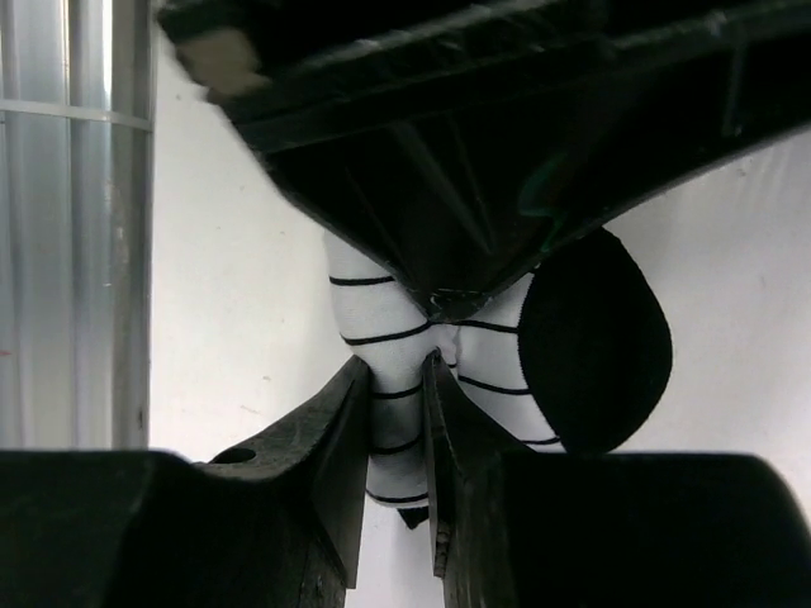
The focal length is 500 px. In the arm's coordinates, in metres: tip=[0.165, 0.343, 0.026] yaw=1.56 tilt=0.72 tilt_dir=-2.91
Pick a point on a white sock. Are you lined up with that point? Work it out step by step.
White sock: at (382, 335)
Spot straight below the gripper: (398, 363)
Gap right in the image: about 0.002 m
Gap up in the image: about 0.014 m
Image right, in the arm's axes = (cos(yaw), sin(yaw)) = (cos(1.56), sin(1.56)) = (0.011, 1.000)
Image up, in the arm's axes = (-sin(yaw), cos(yaw)) = (-1.000, 0.011)
Move = gap right * image right + gap up * image up = 0.002 * (0.011, 1.000) + 0.014 * (-1.000, 0.011) = (-0.014, 0.002) m
New position = tip + move = (0.165, 0.343) + (-0.014, 0.002) = (0.151, 0.345) m
Distance to move = sqrt((-0.014)^2 + 0.002^2) = 0.014 m
Lined up (within 0.02 m)? 0.014 < 0.02, so yes
